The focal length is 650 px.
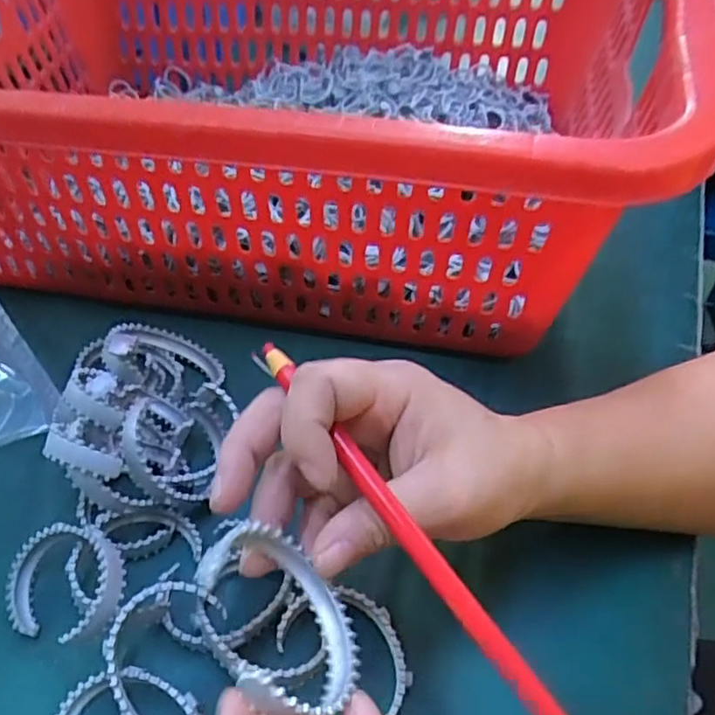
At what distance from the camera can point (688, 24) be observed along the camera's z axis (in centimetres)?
33.7

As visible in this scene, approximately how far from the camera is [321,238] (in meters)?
0.35

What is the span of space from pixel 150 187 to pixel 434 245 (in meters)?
0.15

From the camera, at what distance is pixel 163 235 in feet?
1.23

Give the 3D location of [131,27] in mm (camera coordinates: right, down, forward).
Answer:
(-197, -271, 588)

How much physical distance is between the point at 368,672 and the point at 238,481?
0.12m

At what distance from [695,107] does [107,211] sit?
28.2 cm

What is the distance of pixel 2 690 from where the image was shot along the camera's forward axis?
10.21 inches

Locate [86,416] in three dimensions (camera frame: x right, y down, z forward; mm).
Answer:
(-132, 30, 301)

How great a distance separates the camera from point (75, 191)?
36.0 centimetres

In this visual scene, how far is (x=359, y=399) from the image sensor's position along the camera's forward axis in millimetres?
233

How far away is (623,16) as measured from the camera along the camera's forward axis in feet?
1.44

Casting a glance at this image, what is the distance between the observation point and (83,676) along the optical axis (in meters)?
0.26

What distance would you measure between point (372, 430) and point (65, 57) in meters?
0.49

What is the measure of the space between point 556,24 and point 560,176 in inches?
10.68

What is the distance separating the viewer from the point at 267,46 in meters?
0.57

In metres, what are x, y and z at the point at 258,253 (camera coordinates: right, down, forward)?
(-0.058, -0.054, 0.374)
